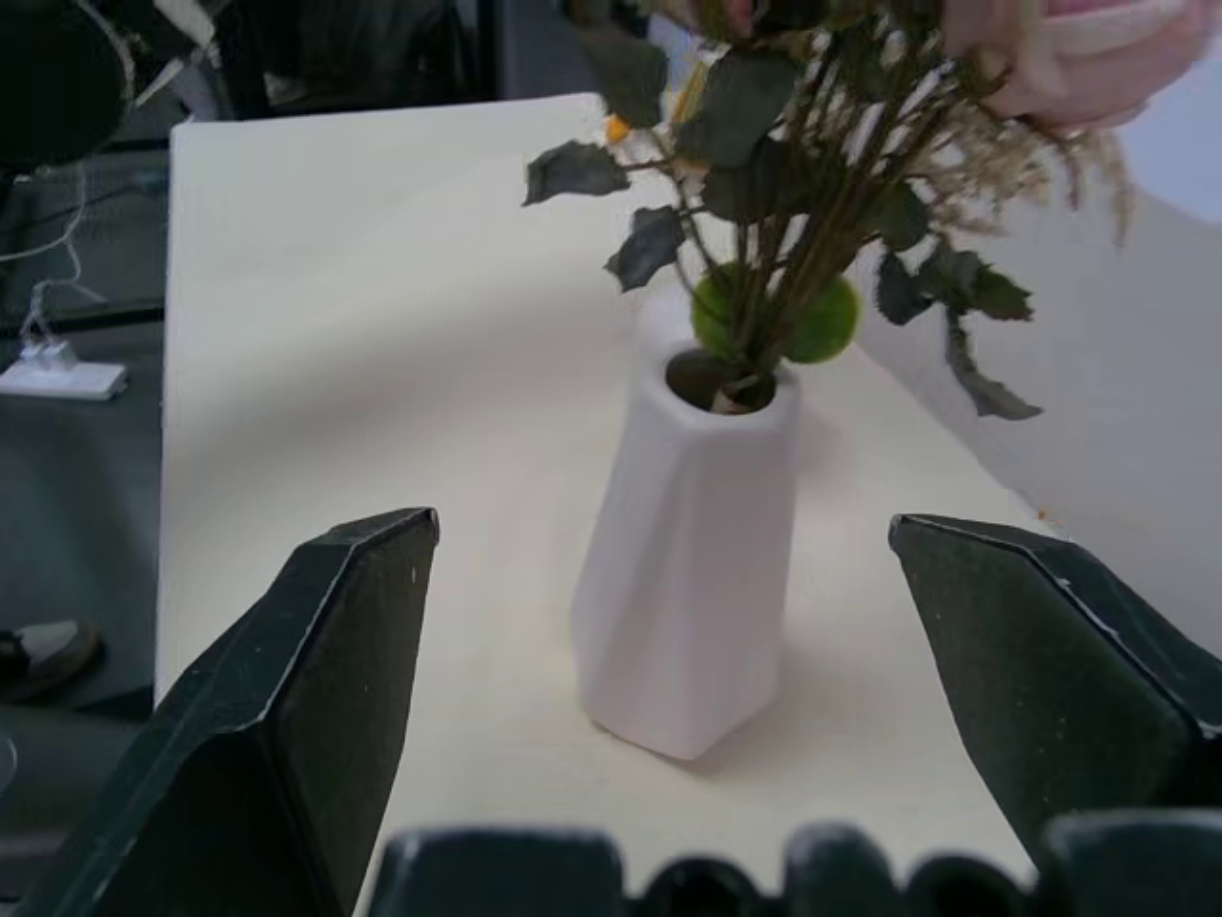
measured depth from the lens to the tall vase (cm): 22.3
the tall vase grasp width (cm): 6.3
